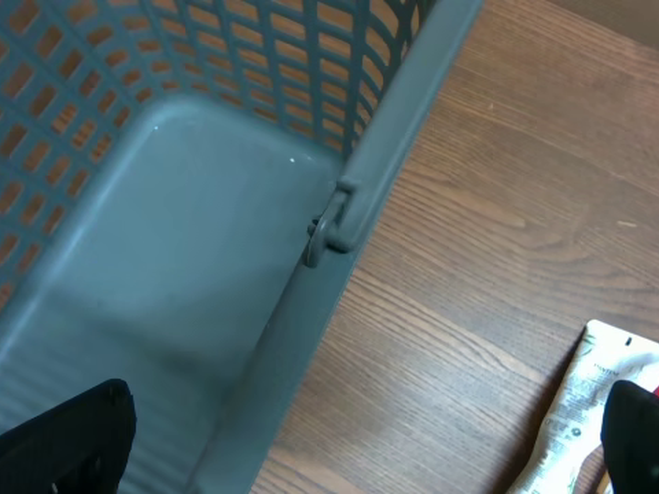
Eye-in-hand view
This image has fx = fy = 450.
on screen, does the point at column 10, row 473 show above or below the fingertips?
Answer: below
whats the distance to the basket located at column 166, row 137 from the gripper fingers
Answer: 40.2 cm
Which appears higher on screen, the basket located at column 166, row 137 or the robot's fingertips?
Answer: the basket located at column 166, row 137
